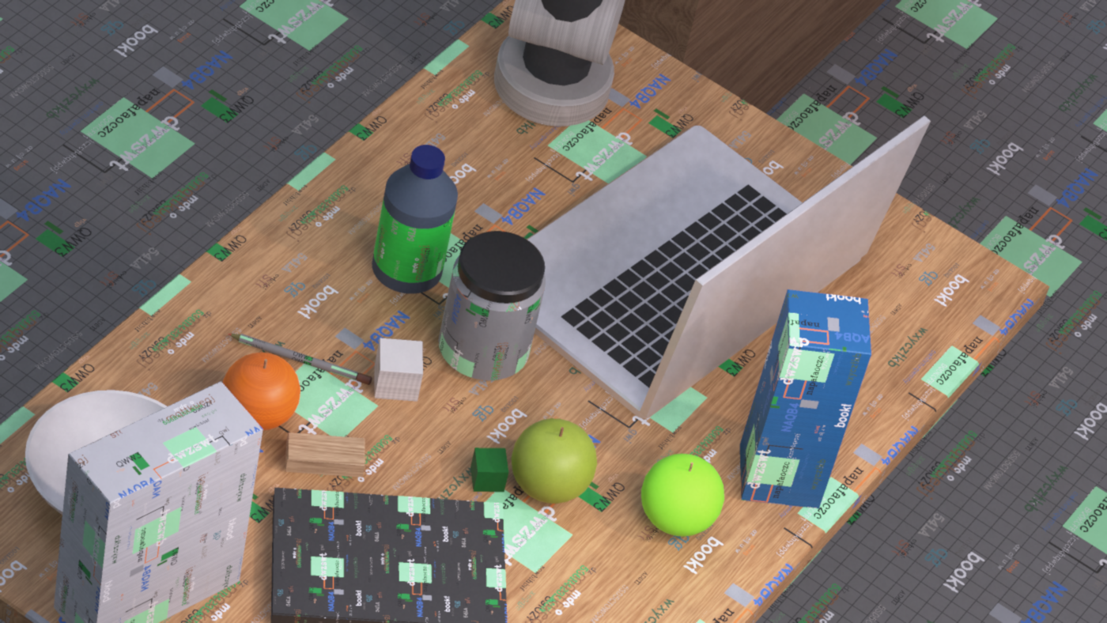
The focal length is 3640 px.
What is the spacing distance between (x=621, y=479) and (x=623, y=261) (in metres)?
0.25

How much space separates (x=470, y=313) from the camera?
10.374 ft

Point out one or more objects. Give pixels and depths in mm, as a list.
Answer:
- pen (302, 358): 3199 mm

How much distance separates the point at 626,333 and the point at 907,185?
1330 mm

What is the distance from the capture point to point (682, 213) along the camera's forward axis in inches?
133.28

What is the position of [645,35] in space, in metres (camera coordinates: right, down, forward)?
(0.106, -0.319, 4.196)

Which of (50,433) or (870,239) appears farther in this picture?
(870,239)

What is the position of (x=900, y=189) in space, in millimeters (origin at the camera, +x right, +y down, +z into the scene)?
(432, -152, 4529)

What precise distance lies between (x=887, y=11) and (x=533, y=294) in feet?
5.56

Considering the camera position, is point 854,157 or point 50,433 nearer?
point 50,433

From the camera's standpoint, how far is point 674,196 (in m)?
3.40

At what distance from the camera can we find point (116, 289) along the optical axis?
13.820 ft

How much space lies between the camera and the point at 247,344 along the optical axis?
320.4 centimetres

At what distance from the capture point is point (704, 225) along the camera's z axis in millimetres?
3379

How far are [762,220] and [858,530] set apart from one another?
2.752ft

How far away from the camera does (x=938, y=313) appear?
3368mm

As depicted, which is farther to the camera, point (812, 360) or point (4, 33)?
point (4, 33)

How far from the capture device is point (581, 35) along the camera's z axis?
337.4cm
